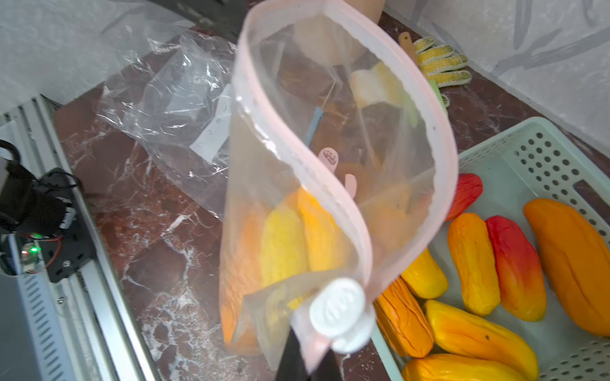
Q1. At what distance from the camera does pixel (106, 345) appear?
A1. 0.374 metres

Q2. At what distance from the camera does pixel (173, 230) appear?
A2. 0.426 metres

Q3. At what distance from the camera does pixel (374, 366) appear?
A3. 0.334 metres

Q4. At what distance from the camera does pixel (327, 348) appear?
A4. 0.075 metres

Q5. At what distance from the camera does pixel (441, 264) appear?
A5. 0.365 metres

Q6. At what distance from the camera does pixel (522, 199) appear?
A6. 0.389 metres

